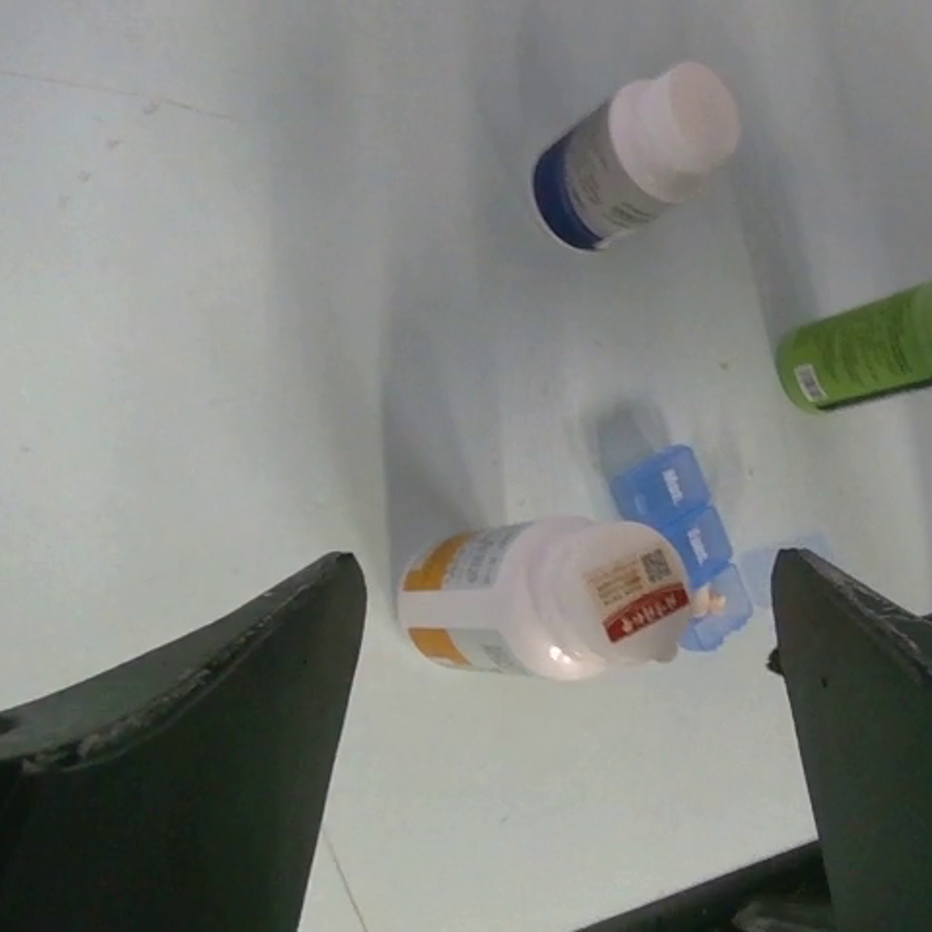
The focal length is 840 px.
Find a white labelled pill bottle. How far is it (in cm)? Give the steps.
Pixel: (552, 600)
Edge pixels: (544, 519), (544, 676)
Size in the image = 676 - 519 = 157 px
True size ≈ 4.6 cm
Distance from the camera = focal length * true size / size in the image = 840 * 4.6 / 157 = 24.6 cm
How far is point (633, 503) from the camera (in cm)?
35.5
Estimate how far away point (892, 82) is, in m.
0.560
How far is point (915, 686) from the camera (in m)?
0.087
